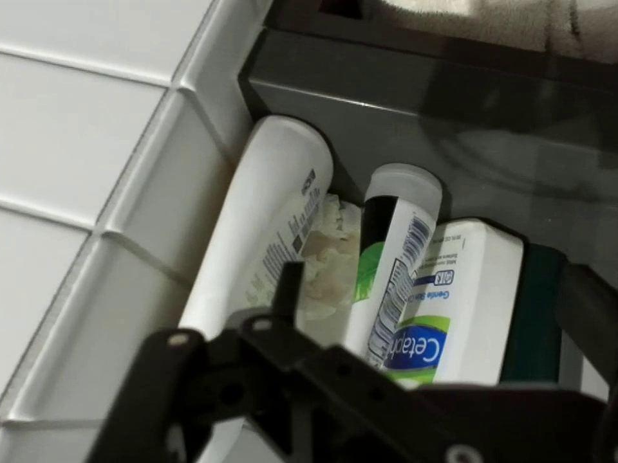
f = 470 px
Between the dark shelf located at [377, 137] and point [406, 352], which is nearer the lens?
the dark shelf located at [377, 137]
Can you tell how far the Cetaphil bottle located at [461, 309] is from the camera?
28.7cm
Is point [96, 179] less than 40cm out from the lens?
yes
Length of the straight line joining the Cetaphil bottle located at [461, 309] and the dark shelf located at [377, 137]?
11.8cm
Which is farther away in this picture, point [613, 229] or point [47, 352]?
point [613, 229]
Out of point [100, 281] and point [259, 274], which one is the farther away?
point [259, 274]
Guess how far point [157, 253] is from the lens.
22.9cm
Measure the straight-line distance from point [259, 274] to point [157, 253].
5.6cm
